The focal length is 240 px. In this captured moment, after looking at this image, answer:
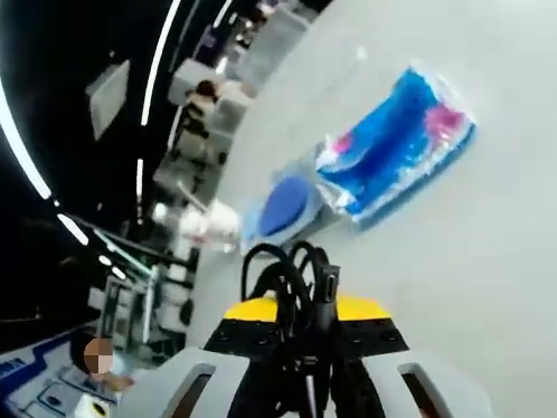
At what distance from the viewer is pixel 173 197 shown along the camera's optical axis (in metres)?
4.383

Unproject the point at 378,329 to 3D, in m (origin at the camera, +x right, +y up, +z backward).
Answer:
(0.037, -0.047, -0.076)

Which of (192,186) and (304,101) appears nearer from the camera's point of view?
(304,101)

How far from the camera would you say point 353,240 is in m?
0.197

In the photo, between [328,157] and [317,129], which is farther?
[317,129]

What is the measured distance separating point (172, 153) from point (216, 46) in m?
2.181

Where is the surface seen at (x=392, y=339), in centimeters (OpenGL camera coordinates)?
(3.9, -4.8, -6.9)

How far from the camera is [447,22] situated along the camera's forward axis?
14.3 centimetres

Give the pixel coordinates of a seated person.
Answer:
[96, 358]

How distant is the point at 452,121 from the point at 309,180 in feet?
0.572

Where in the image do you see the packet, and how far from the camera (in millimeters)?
[400,145], 165 millimeters

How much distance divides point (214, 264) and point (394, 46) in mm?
593

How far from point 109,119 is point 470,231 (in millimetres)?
3999

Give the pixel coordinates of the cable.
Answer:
[293, 281]

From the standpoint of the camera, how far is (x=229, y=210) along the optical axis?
41.1 cm

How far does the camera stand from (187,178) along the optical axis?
14.131 feet

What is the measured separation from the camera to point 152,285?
26.61 inches

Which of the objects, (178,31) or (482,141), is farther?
(178,31)

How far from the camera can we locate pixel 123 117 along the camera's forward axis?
10.798 ft

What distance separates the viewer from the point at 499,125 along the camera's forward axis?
0.097 metres
